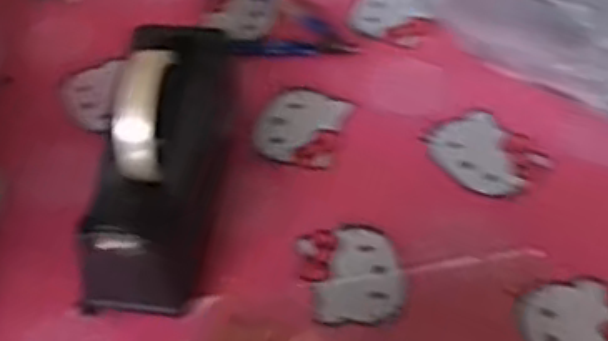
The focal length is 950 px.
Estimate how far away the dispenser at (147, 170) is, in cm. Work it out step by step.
Edge pixels: (191, 26), (127, 311)
True size ≈ 21.4 cm
Size in pixels = √((191 - 127)² + (311 - 26)²) = 292 px
Distance from the camera = focal length · true size / size in pixels = 950 · 21.4 / 292 = 69.6 cm
